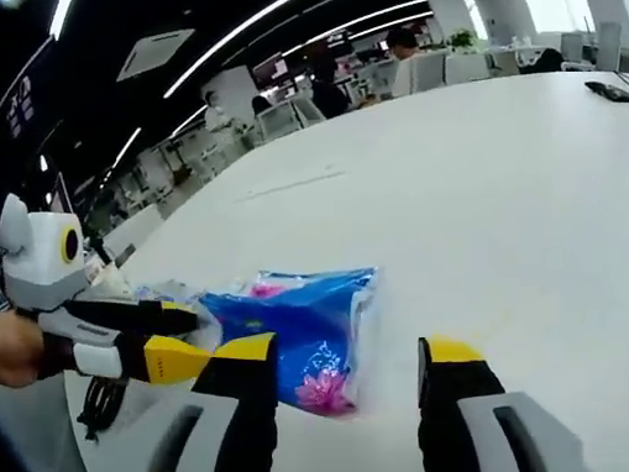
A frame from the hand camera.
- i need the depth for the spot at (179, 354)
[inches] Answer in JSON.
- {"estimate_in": 5.3}
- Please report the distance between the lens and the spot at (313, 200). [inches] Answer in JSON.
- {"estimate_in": 14.5}
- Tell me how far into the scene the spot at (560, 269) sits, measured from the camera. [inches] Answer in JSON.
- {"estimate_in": 4.3}
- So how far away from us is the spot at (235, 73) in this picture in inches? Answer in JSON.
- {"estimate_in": 178.8}
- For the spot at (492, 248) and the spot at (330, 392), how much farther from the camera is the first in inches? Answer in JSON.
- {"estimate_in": 1.3}
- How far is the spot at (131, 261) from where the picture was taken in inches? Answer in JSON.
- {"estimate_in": 26.4}
